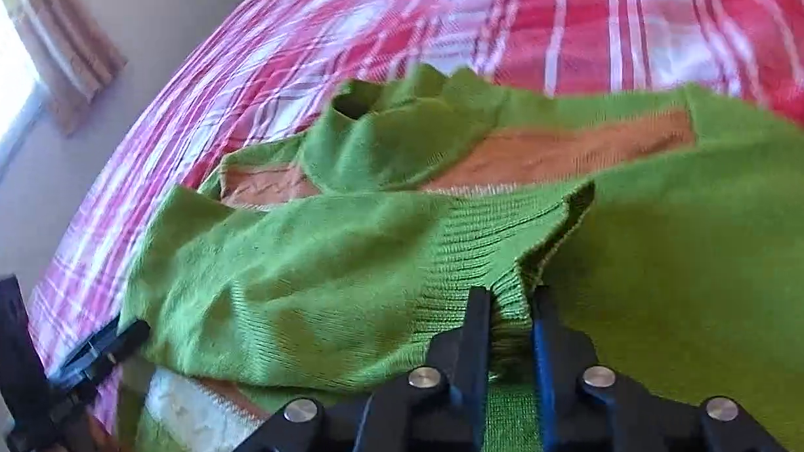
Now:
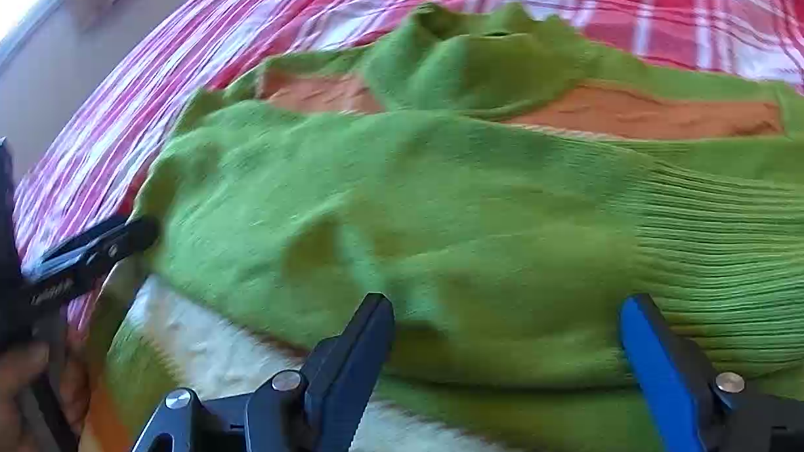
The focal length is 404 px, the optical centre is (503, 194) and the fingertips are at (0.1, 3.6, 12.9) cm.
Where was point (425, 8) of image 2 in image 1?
[346, 87]
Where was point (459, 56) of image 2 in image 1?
[370, 136]
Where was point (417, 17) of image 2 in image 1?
[336, 100]
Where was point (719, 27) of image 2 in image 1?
[633, 35]
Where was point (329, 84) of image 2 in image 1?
[278, 174]
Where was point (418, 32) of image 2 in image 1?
[336, 117]
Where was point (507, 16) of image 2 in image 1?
[416, 80]
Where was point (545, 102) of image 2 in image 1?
[452, 163]
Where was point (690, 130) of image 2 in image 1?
[593, 161]
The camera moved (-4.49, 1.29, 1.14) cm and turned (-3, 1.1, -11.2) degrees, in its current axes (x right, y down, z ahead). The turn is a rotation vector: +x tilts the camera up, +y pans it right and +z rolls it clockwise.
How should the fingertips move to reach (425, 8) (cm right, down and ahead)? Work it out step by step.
Same point in image 1: (346, 87)
Lens distortion: too large to triangulate
Depth by eye ≈ 23.4 cm
Right of the camera ≈ -4.9 cm
Down from the camera ≈ -11.8 cm
From the fingertips = (right, down, depth) - fingertips = (-4.9, -11.8, 23.4) - (0.1, 3.6, 12.9) = (-5.0, -15.4, 10.5) cm
Between the fingers? no
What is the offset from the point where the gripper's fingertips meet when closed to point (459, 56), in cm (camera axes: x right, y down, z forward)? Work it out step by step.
Same point in image 1: (370, 136)
Lens distortion: small
With the camera's turn undone = (370, 136) rotated by (3, -1.1, 11.2) degrees = (376, 88)
Parallax in x = 376 - 459 = -83 px
Pixels from centre = 376 - 503 = -127 px
Depth = (focal length · move right - pixels from centre · move ahead) / parallax = (404 · (-4.49) - (-127) · 1.14) / (-83) = (-1813.96 - (-144.78)) / (-83) = -1669.18 / (-83) = 20.1 cm
Right of the camera ≈ -2.3 cm
Down from the camera ≈ -7.1 cm
From the fingertips = (right, down, depth) - fingertips = (-2.3, -7.1, 20.1) - (0.1, 3.6, 12.9) = (-2.4, -10.7, 7.2) cm
Between the fingers? no
